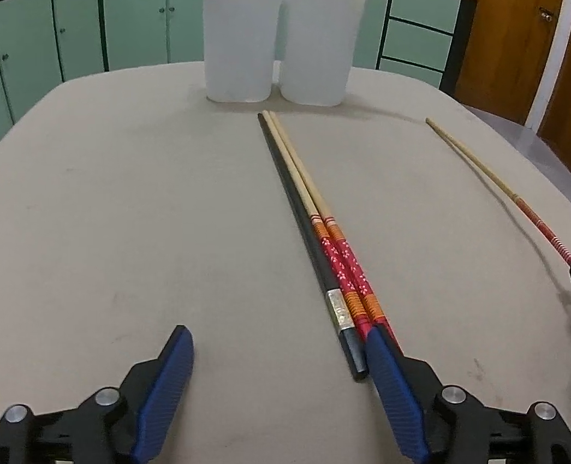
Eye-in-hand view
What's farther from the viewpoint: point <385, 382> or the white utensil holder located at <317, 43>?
white utensil holder located at <317, 43>

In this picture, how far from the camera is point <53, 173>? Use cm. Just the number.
20.5

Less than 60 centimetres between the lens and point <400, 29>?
No.

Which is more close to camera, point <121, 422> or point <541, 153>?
point <121, 422>

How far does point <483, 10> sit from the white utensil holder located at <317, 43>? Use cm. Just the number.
234.4

